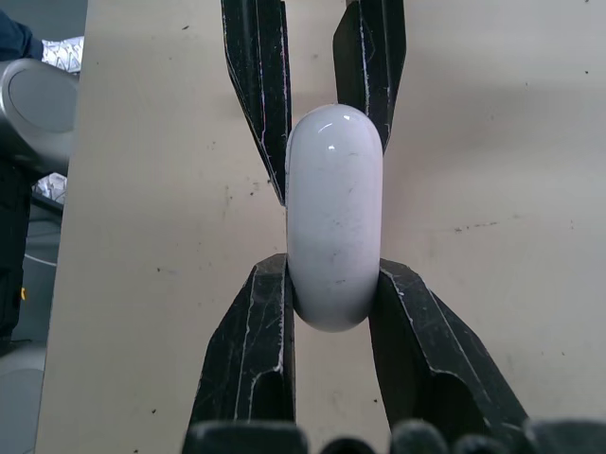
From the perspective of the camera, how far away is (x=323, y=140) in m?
0.074

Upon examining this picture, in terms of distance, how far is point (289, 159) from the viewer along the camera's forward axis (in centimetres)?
7.8

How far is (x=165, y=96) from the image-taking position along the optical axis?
16.7 centimetres

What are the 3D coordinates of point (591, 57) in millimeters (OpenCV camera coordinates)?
(134, -80, 172)

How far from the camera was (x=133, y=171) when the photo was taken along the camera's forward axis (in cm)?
15.6

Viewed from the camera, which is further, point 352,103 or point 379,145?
point 352,103

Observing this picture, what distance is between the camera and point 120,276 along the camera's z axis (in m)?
0.144

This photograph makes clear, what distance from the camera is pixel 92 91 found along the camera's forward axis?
0.168 meters

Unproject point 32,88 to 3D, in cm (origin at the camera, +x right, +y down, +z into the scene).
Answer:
(-23.3, -12.0, 31.4)

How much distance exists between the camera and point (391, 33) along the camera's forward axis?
98 mm

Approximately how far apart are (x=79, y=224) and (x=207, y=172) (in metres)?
0.056

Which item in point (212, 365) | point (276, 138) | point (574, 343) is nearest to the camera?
point (212, 365)

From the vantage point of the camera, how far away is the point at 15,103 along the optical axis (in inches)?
11.99

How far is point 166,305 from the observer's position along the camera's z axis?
0.141m

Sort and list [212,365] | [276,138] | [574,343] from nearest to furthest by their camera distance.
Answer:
[212,365], [276,138], [574,343]

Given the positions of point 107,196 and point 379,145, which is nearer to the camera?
point 379,145

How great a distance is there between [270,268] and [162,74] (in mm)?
133

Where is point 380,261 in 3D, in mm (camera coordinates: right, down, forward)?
(18, 8, 88)

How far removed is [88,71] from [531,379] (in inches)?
8.94

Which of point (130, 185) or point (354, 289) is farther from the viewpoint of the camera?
point (130, 185)

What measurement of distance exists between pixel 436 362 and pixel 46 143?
1.239 feet

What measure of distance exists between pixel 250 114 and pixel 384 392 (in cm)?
7.1

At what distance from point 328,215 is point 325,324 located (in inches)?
0.99
